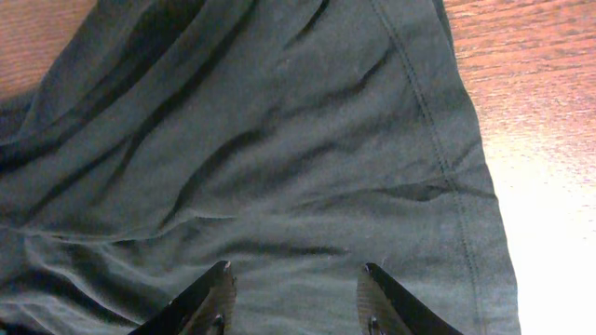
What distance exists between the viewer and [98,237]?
0.763ft

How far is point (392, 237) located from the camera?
0.622ft

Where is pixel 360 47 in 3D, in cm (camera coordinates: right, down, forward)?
(3.5, -6.4, 16.2)

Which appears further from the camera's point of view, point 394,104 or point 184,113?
point 184,113

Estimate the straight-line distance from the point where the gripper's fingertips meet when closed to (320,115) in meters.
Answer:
0.11

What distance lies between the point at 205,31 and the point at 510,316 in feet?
0.85

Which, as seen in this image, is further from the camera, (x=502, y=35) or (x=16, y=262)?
(x=16, y=262)

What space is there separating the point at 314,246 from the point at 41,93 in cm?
21.6

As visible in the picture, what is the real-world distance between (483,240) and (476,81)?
0.09 metres

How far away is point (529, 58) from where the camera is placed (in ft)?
0.49

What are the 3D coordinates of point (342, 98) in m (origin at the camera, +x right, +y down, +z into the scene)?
(0.027, -0.039, 0.172)

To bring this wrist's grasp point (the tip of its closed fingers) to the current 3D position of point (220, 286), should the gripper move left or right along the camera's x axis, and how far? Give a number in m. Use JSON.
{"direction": "left", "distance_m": 0.020}

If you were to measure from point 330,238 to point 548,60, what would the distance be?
0.15m

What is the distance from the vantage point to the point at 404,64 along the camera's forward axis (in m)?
0.16

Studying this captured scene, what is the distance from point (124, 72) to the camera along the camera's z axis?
0.19m

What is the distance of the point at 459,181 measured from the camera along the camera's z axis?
172 mm

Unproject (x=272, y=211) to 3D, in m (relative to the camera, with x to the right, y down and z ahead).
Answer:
(-0.015, 0.030, 0.200)

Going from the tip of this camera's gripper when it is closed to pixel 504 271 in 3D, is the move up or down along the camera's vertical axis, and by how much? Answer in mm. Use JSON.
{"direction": "down", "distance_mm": 29}

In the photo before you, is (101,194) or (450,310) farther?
(101,194)

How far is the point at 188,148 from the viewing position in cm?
20.0

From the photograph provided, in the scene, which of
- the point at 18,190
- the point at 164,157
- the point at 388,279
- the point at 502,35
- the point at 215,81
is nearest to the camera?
the point at 388,279

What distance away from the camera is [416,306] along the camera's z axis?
0.07 m

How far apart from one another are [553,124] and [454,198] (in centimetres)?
6.1

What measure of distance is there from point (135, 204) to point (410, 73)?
0.664 feet

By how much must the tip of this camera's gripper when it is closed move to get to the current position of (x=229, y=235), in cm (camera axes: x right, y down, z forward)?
(-4.6, 1.4, 11.8)

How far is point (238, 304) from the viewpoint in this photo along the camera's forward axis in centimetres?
23.0

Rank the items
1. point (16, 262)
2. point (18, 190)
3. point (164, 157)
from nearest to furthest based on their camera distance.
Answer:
point (164, 157), point (18, 190), point (16, 262)
